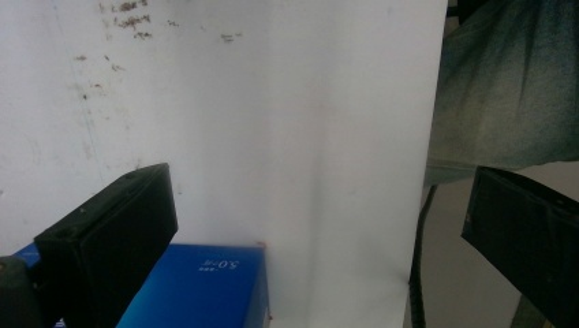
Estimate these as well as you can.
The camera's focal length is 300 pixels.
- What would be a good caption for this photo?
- A robot gripper's view of a scuffed white surface with a blue box at its lower edge.
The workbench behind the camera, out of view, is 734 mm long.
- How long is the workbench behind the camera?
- 734 mm
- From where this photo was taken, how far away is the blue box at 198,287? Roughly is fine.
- 24 cm
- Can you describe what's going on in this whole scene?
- Two black gripper fingers reach in from the left and right over a plain white surface with dark smudges at its upper left. A blue box with pale printing sits at the lower left. At the right, beyond the edge of the white surface, there is some faded denim and a dark cable.
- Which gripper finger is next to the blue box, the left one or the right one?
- The left gripper finger is next to the blue box, partly covering it from view.
